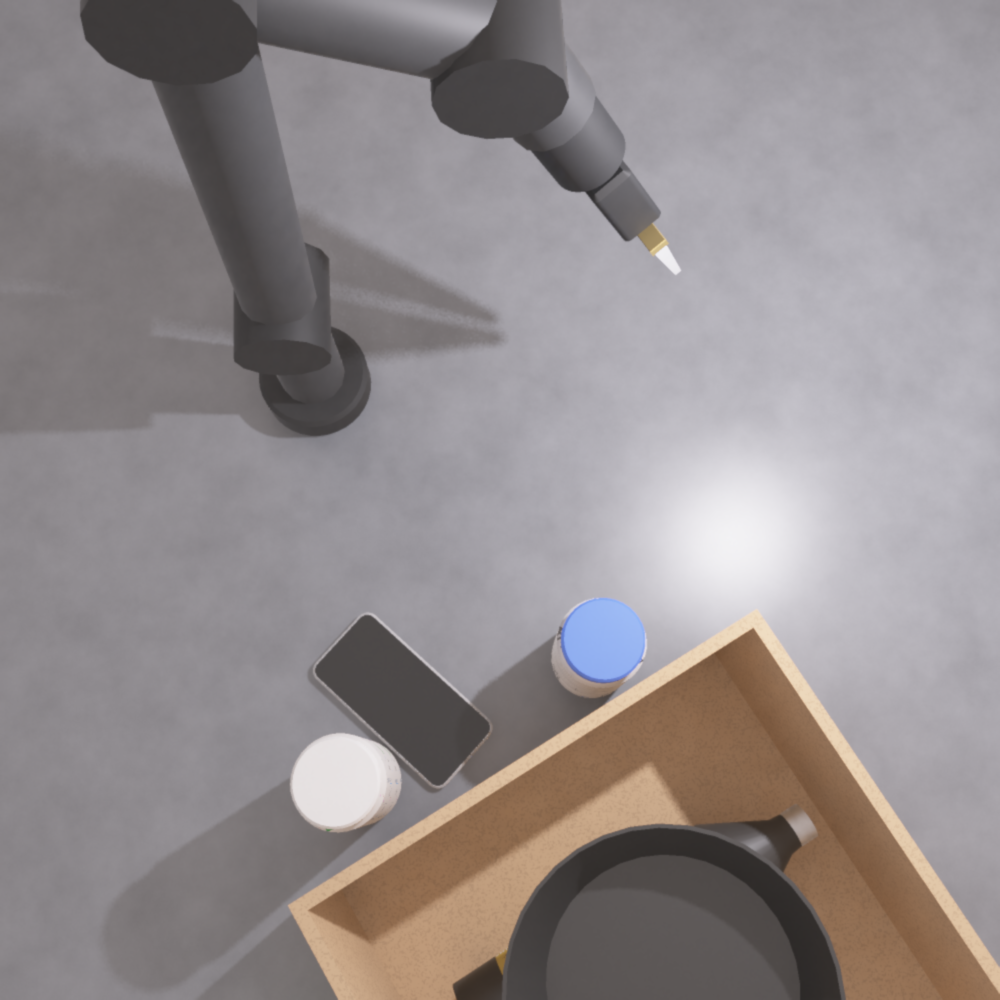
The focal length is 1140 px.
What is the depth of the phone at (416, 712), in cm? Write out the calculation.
Physical size: about 15.5 cm
Endpoints: (337, 639), (467, 759)
Size in pixels = sqrt((467 - 337)^2 + (759 - 639)^2) = 177 px
Distance from the camera = focal length * physical size / size in pixels = 1140 * 15.5 / 177 = 99.8 cm
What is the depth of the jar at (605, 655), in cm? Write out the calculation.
Physical size: about 6.7 cm
Endpoints: (566, 616), (628, 678)
Size in pixels = sqrt((628 - 566)^2 + (678 - 616)^2) = 88 px
Distance from the camera = focal length * physical size / size in pixels = 1140 * 6.7 / 88 = 86.8 cm
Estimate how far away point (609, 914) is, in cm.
85.5
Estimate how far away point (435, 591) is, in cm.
102.3
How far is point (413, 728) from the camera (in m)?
0.986
